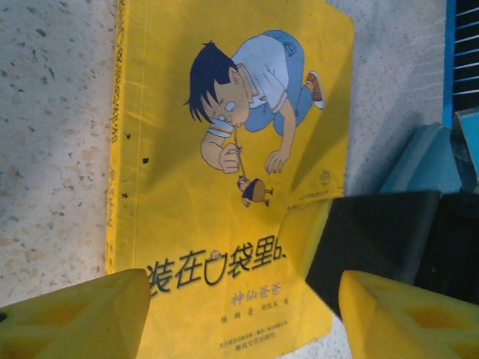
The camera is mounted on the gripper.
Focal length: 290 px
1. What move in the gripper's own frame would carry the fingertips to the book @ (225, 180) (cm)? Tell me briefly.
0.9 cm left, 0.9 cm up and 5.7 cm forward, relative to the hand.
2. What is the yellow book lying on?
A pale speckled surface
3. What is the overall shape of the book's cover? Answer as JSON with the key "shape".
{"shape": "rectangle"}
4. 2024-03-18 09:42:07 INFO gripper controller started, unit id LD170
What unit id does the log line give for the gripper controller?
The gripper controller's unit id is LD170.
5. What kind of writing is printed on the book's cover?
Chinese characters
